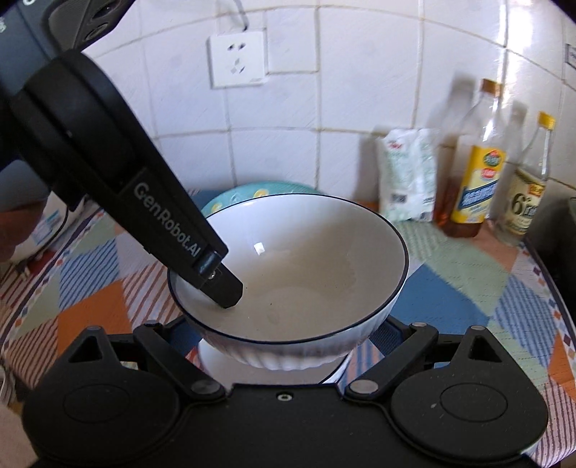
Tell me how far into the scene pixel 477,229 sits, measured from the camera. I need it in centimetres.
roughly 35.9 centimetres
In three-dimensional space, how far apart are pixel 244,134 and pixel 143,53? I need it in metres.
roughly 0.246 metres
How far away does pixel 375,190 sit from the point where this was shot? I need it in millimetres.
roughly 435 millimetres
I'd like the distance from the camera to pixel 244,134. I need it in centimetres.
roughly 41.1 centimetres
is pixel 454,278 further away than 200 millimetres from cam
yes
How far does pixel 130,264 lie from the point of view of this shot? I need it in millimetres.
roughly 354 millimetres
